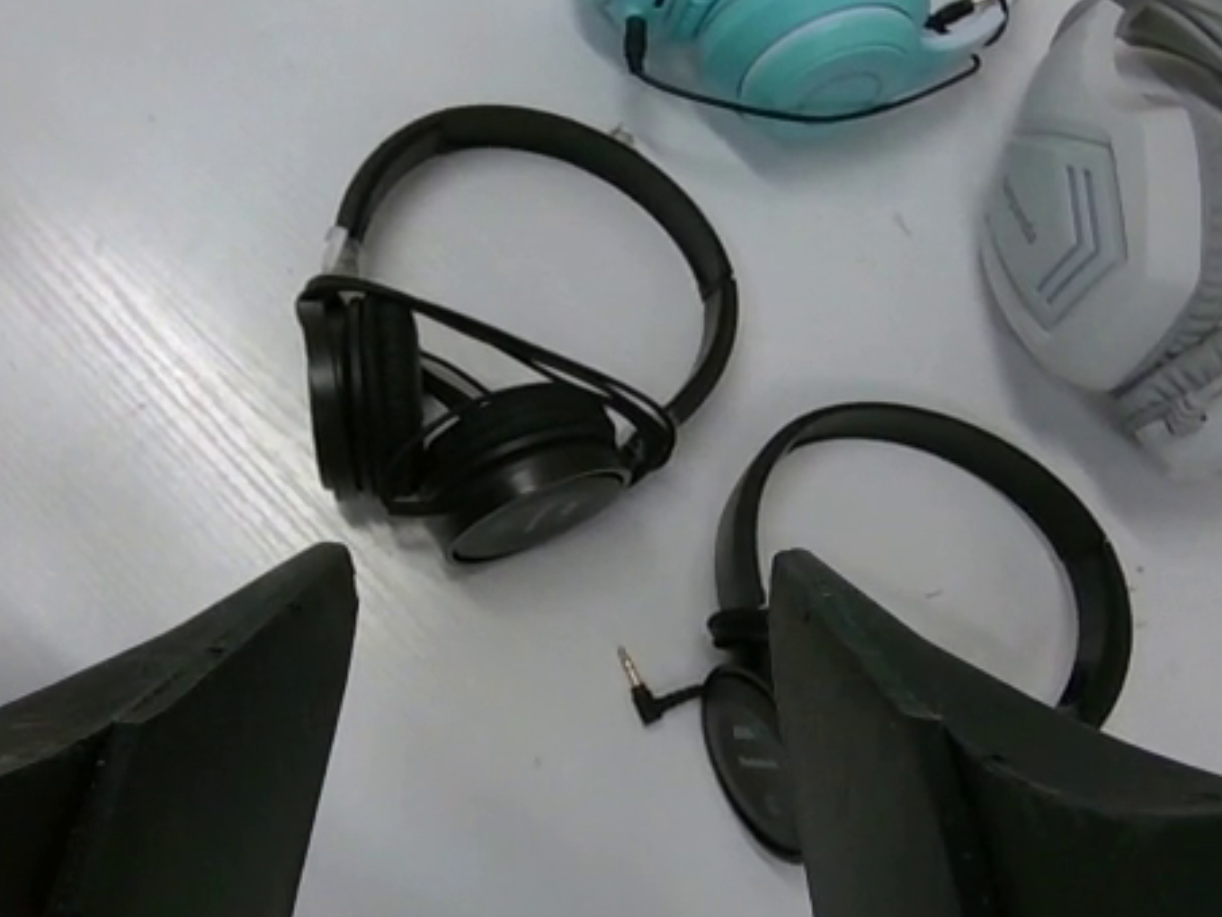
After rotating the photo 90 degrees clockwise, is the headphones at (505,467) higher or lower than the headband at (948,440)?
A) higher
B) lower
A

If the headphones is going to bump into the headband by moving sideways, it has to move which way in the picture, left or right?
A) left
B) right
B

